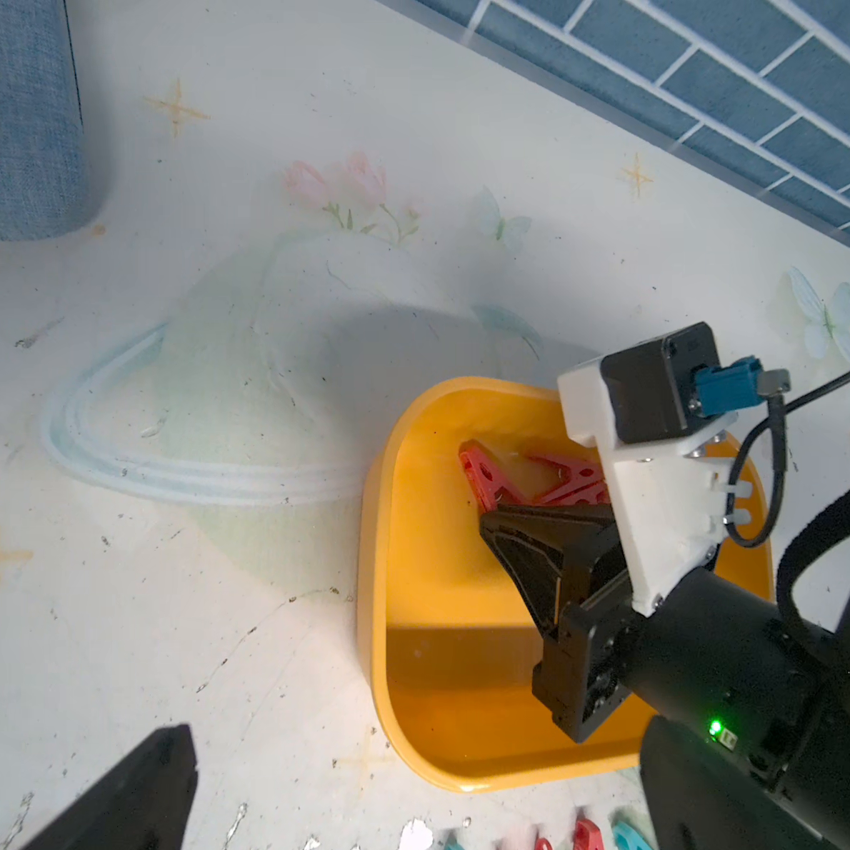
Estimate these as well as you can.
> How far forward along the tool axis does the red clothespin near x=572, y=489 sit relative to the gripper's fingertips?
Approx. 19 cm
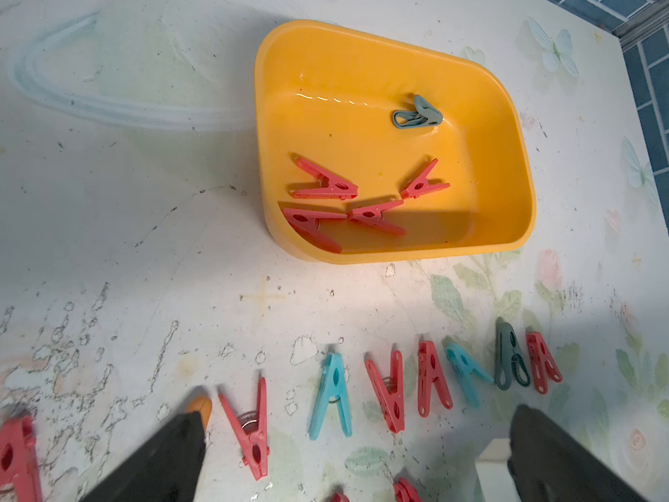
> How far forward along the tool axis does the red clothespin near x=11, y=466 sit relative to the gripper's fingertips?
Approx. 3 cm
